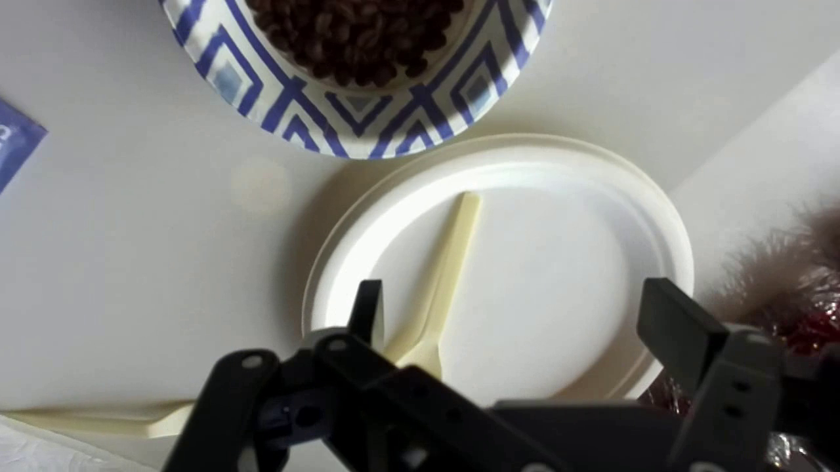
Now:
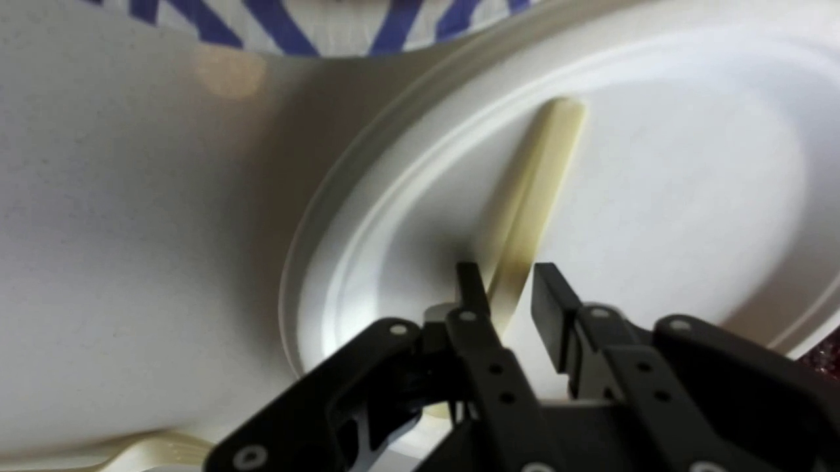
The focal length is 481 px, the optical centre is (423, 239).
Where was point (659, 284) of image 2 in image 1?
[555, 316]
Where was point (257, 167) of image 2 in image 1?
[308, 208]
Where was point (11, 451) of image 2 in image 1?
[102, 401]
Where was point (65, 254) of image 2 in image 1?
[192, 250]
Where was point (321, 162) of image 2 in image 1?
[342, 208]
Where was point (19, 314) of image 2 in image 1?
[152, 288]
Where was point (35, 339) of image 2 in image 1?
[154, 307]
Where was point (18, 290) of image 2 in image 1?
[158, 270]
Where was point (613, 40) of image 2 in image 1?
[493, 154]
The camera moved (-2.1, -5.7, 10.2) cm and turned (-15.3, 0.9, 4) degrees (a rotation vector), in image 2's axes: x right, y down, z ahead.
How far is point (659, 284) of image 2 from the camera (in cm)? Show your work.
Same point in image 1: (555, 316)
Lens distortion: small
Without the rotation = (555, 316) rotated by (15.3, -0.9, -4) degrees = (547, 178)
Parallax in x = 547 - 659 = -112 px
Pixels from centre = 547 - 423 = 124 px
Depth = (focal length * move right - pixels from centre * move ahead) / parallax = (481 * (-2.1) - 124 * 10.2) / (-112) = (-1010.1 - 1264.8) / (-112) = -2274.9 / (-112) = 20.3 cm
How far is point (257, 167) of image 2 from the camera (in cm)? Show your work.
Same point in image 1: (308, 208)
Lens distortion: small
Without the rotation = (308, 208) rotated by (15.3, -0.9, -4) degrees = (287, 82)
Parallax in y = 82 - 167 = -85 px
Pixels from centre = 82 - 239 = -157 px
Depth = (focal length * move down - pixels from centre * move ahead) / parallax = (481 * (-5.7) - (-157) * 10.2) / (-85) = (-2741.7 - (-1601.4)) / (-85) = -1140.3 / (-85) = 13.4 cm
